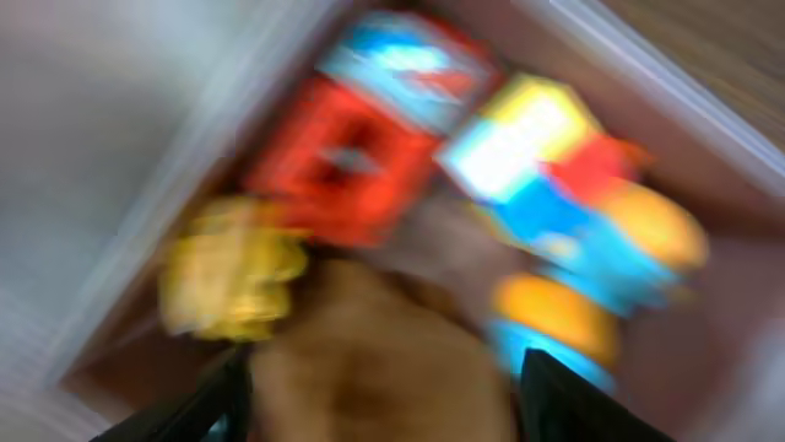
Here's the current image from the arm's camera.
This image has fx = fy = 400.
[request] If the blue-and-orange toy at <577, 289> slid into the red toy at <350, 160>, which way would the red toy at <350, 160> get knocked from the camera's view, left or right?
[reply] Left.
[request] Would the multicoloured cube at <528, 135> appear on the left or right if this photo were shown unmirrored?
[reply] Right.
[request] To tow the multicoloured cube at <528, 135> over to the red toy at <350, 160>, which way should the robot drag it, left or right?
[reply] Left.
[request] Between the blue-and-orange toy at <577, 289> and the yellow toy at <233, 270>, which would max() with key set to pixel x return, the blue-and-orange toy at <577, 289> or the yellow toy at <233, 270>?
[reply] The blue-and-orange toy.
